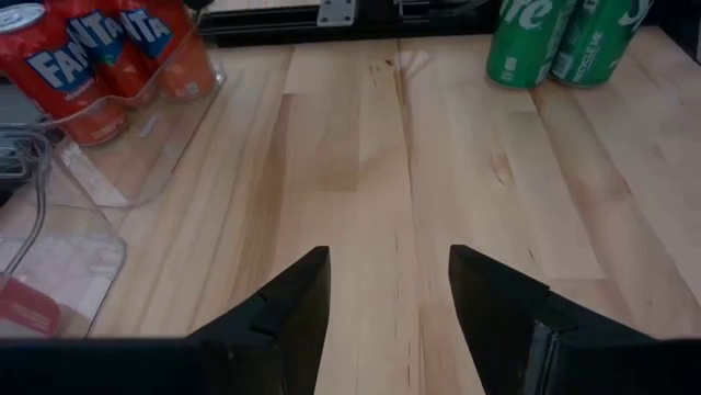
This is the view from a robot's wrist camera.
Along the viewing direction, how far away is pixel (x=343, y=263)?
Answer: 10.8 in
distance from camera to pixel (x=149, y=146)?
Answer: 14.8 in
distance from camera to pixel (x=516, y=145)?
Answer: 13.4 in
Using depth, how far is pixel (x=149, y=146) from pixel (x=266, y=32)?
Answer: 9.1 in
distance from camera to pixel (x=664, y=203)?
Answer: 11.3 in
